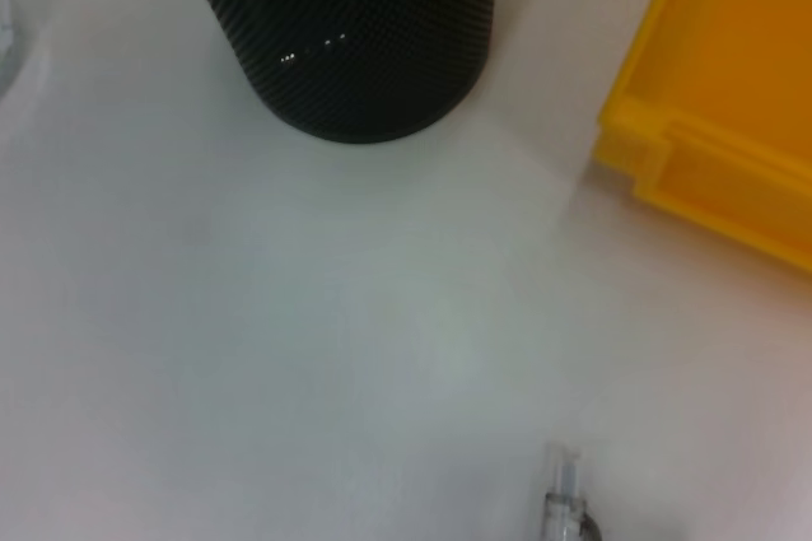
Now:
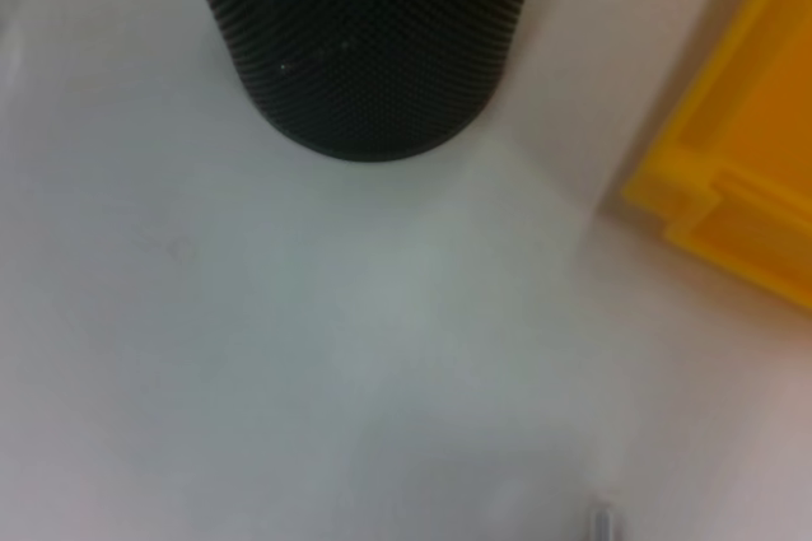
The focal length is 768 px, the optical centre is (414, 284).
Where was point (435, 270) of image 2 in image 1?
[430, 240]
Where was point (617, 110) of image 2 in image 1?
[596, 85]
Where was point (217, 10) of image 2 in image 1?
[217, 10]
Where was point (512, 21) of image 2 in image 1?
[490, 3]
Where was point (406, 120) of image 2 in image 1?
[394, 100]
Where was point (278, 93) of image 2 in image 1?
[276, 81]
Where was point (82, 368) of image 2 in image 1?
[112, 340]
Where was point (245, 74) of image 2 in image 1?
[247, 67]
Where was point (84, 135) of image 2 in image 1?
[109, 133]
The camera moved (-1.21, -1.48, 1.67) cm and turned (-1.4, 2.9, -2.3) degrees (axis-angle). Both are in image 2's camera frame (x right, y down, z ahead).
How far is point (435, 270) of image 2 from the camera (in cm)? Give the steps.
Match in image 1: (430, 240)
Lens distortion: small
With the camera's turn undone = (430, 240) rotated by (1.4, -2.9, 2.3) degrees = (393, 221)
Shift in y = 221 - 270 = -49 px
Pixels from centre = 221 - 284 = -63 px
Depth = (focal length * move down - pixels from centre * move ahead) / shift = (768 * (-1.48) - (-63) * 1.67) / (-49) = (-1136.64 - (-105.21)) / (-49) = -1031.43 / (-49) = 21.0 cm
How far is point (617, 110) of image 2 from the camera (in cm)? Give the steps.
Match in image 1: (596, 85)
Lens distortion: small
With the camera's turn undone = (596, 85) rotated by (1.4, -2.9, 2.3) degrees = (565, 74)
Shift in x = 565 - 617 = -52 px
Pixels from centre = 565 - 414 = 151 px
Depth = (focal length * move right - pixels from centre * move ahead) / shift = (768 * (-1.21) - 151 * 1.67) / (-52) = (-929.28 - 252.17) / (-52) = -1181.45 / (-52) = 22.7 cm
